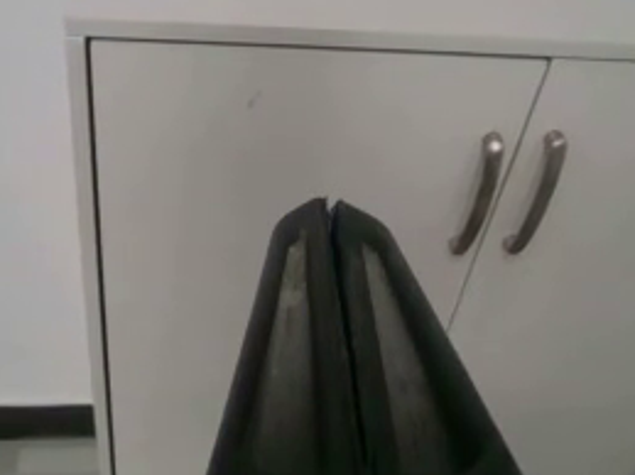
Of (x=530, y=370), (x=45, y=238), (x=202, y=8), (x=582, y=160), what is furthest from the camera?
(x=45, y=238)

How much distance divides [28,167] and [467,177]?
48.0 centimetres

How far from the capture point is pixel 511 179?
50.6 centimetres

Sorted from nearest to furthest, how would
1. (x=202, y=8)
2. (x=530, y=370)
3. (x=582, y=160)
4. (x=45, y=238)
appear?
(x=202, y=8)
(x=582, y=160)
(x=530, y=370)
(x=45, y=238)

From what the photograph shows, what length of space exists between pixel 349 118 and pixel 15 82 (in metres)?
0.410

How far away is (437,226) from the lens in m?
0.522

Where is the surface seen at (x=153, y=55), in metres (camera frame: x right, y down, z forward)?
(-0.082, -0.090, 0.395)

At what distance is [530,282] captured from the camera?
57.9 centimetres

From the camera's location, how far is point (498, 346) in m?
0.624

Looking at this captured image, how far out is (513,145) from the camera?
0.487 meters

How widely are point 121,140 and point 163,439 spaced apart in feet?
0.975

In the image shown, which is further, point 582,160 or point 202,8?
point 582,160

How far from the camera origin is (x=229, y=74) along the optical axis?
0.412 m

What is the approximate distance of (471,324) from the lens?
599mm

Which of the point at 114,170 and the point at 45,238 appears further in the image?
the point at 45,238

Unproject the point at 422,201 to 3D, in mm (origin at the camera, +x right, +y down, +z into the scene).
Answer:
(64, -22, 503)

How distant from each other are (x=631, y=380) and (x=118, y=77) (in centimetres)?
50.8

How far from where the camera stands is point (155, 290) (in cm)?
50.7

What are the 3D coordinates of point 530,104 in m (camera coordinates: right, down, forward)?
(0.120, -0.076, 0.468)

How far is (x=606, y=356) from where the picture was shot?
658mm

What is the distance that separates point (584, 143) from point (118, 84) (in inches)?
10.98

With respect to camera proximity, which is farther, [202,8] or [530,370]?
[530,370]

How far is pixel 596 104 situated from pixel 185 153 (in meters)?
0.240
